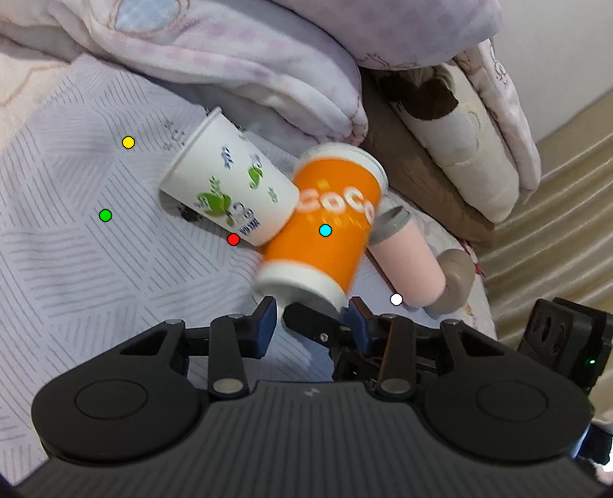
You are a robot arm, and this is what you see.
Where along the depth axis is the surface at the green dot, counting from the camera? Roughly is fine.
14cm
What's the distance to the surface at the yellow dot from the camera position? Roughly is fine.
17cm
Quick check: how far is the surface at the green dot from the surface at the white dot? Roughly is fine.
30cm
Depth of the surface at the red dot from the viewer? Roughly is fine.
20cm
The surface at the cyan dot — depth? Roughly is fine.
18cm
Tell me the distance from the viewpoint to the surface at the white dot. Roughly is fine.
32cm
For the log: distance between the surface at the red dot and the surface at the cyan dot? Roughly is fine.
7cm
